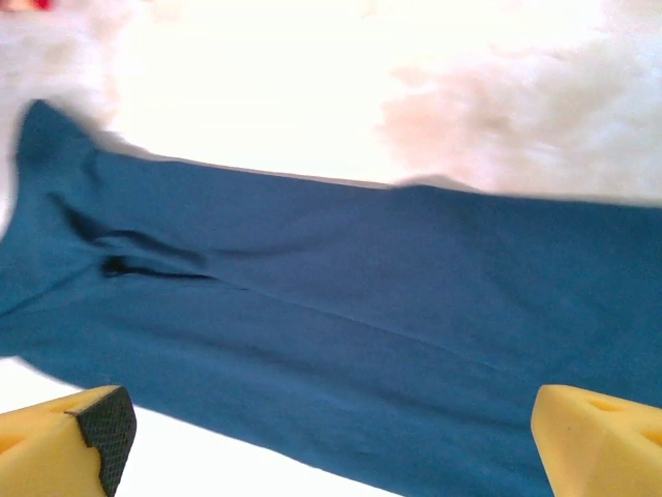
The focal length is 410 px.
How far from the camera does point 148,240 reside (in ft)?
1.176

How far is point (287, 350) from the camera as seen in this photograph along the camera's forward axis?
292 mm

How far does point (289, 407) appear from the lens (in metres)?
0.285

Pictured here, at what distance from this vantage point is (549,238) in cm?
24.2

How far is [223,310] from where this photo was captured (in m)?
0.318

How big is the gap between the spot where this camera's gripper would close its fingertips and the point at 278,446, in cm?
21.8

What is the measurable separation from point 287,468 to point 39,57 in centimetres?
54.4

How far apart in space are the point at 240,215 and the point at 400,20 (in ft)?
0.641

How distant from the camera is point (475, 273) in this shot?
25.5cm

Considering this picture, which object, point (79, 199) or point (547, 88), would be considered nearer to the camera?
point (547, 88)

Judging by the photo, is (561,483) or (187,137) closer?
(561,483)

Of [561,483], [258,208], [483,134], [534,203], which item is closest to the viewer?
[561,483]

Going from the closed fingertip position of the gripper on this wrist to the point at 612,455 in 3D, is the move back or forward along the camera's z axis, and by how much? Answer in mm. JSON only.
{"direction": "back", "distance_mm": 25}

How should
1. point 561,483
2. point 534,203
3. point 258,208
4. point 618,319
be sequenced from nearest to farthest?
point 561,483 → point 618,319 → point 534,203 → point 258,208

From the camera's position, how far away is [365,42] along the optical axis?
12.44 inches

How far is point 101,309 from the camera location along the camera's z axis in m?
0.367

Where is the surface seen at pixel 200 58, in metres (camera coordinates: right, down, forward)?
(-0.124, -0.184, 0.383)

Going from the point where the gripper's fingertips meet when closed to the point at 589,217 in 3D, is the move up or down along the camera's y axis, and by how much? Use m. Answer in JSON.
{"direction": "up", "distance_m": 0.056}

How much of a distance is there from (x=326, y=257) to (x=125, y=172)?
21.6cm

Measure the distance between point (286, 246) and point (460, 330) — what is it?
0.139 meters

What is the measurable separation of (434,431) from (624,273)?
14.1cm

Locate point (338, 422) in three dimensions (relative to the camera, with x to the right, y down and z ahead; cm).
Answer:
(0.5, 11.3, 27.0)

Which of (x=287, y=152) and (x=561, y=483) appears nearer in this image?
(x=561, y=483)

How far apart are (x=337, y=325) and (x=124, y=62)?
1.195ft

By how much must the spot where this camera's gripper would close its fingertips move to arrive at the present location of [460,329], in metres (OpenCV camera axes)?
(0.079, 0.012, 0.157)

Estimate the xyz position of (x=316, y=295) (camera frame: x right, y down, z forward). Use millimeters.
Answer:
(-11, 30, 291)

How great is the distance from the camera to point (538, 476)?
0.223 metres
